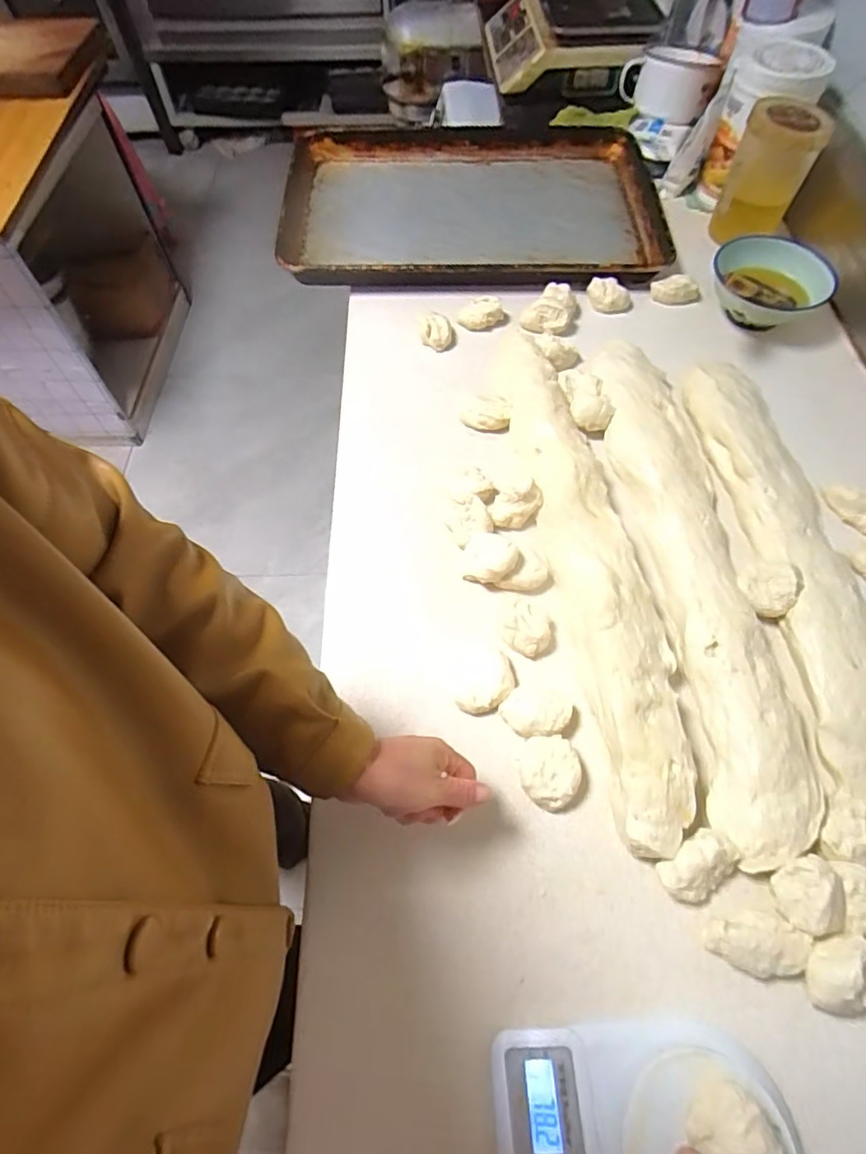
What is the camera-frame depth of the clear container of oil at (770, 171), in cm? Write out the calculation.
Edges: (777, 97), (721, 244)
Actual span across the view ≈ 24.0 cm
Apparent span = sqrt((777 - 721)^2 + (244 - 97)^2) = 157 px
Focal length ≈ 550 px
Depth = focal length * actual span / apparent span = 550 * 24.0 / 157 = 84.1 cm
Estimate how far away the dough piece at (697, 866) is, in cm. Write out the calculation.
Edges: (667, 893), (730, 842)
Actual span across the view ≈ 6.8 cm
Apparent span = sqrt((730 - 667)^2 + (893 - 842)^2) = 81 px
Depth = focal length * actual span / apparent span = 550 * 6.8 / 81 = 46.2 cm
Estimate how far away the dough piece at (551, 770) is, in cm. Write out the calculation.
Edges: (553, 735), (553, 813)
Actual span across the view ≈ 7.2 cm
Apparent span = 813 - 735 = 78 px
Depth = focal length * actual span / apparent span = 550 * 7.2 / 78 = 50.8 cm
